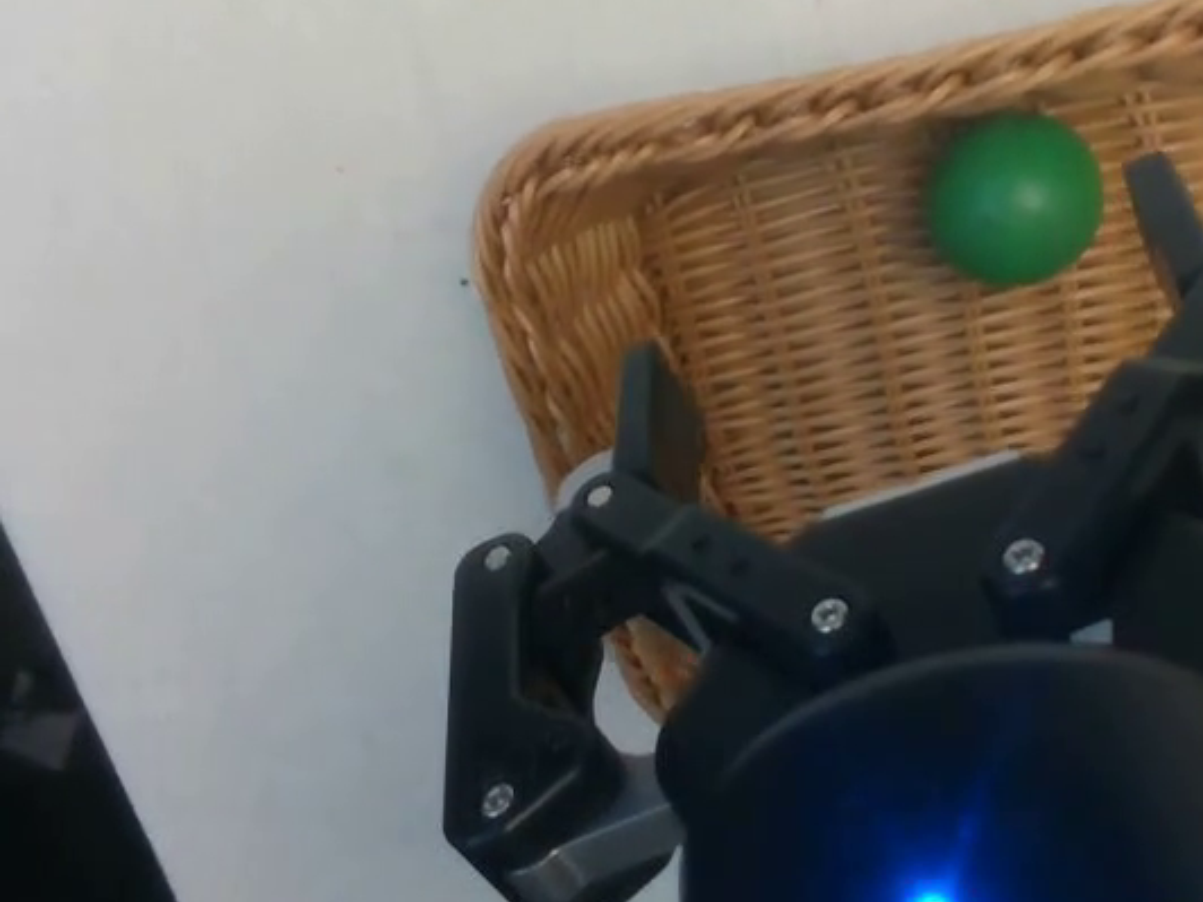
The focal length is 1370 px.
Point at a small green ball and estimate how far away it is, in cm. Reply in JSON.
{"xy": [1014, 197], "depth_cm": 33.7}
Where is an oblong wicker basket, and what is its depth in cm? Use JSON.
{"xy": [747, 267], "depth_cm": 37.9}
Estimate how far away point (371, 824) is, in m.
0.517
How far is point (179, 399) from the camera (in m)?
0.439
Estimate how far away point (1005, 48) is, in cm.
29.8
